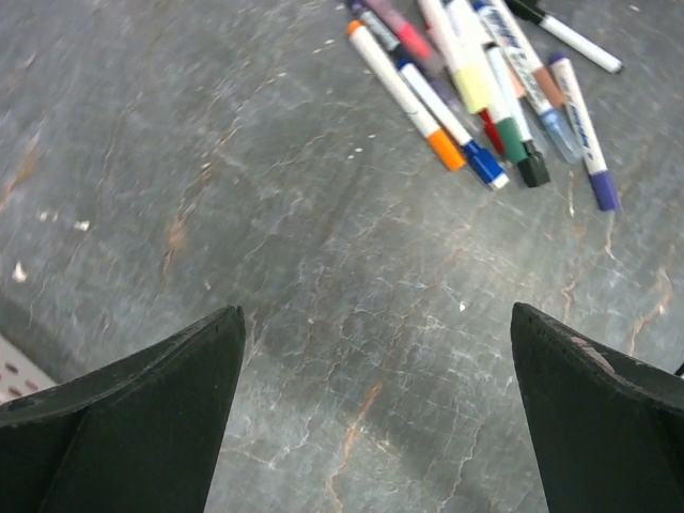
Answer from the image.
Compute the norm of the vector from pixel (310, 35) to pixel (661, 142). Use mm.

276 mm

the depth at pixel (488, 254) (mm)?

Pixel (488, 254) sits about 325 mm away.

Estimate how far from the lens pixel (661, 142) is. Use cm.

I'd say 33.6 cm.

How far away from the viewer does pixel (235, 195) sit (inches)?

12.4 in, roughly.

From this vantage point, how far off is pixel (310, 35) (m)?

Close to 0.319 m.

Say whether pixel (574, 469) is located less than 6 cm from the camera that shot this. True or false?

False.

